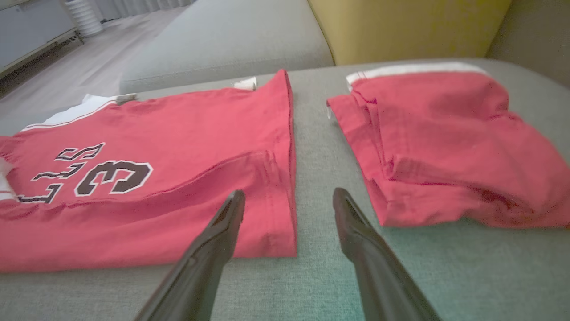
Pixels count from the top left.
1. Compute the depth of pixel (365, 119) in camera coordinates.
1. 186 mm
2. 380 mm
1.
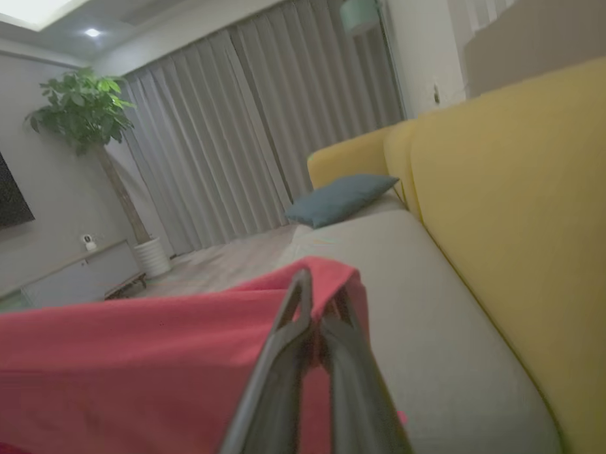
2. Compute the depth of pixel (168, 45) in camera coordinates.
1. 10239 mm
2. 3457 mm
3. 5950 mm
2.
